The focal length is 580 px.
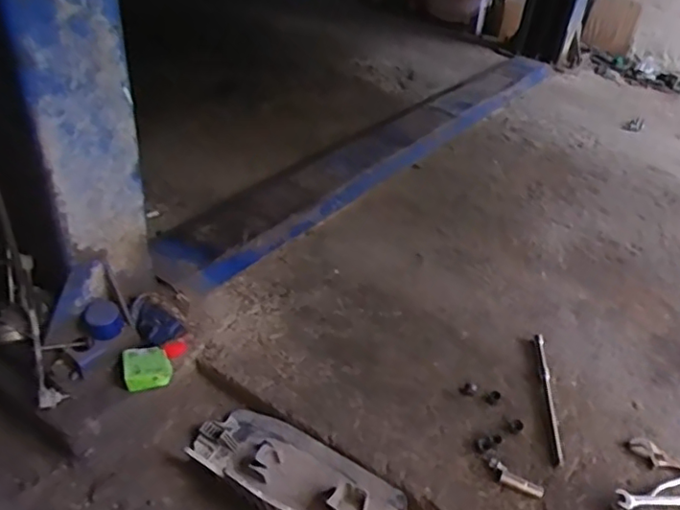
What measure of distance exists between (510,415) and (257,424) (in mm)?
532

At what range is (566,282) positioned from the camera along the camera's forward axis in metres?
1.677

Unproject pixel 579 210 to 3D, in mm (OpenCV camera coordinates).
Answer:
(865, -161, 2045)

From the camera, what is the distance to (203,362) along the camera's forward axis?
1.299 metres

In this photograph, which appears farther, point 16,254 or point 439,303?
point 439,303

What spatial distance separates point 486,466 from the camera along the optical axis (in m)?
1.111

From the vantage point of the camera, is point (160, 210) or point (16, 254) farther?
point (160, 210)

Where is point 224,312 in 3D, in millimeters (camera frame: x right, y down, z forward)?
(-279, 139, 1421)

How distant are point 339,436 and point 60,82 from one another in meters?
0.797

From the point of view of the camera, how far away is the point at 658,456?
45.80 inches

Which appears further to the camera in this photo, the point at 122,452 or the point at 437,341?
the point at 437,341

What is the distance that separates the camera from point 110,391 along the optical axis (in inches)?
46.02

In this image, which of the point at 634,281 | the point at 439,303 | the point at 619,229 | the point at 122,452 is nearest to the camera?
the point at 122,452

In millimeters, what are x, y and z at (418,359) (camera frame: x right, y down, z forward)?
(186, 245, 1352)

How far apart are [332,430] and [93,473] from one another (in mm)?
456

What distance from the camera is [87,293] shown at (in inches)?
46.65

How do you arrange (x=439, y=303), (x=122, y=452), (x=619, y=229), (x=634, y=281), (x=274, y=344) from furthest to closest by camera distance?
1. (x=619, y=229)
2. (x=634, y=281)
3. (x=439, y=303)
4. (x=274, y=344)
5. (x=122, y=452)

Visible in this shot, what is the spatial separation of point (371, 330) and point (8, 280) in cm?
81.4

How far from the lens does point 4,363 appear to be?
1179mm

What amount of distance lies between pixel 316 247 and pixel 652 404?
3.200 ft

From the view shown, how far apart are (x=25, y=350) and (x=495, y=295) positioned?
3.674 feet

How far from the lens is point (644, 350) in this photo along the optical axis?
1.450m

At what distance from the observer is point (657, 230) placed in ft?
6.496
